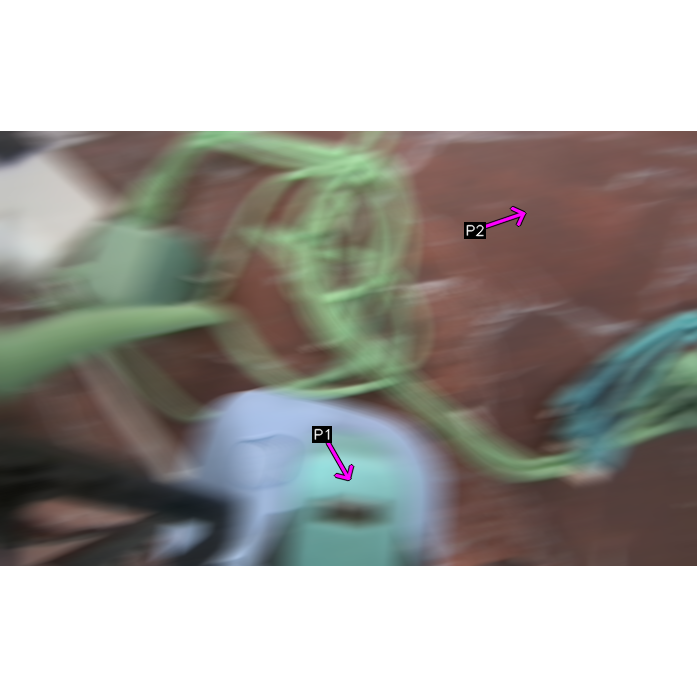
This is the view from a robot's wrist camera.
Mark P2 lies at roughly 0.17m from the camera.
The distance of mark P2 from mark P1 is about 0.17m.
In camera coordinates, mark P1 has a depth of 0.07m.
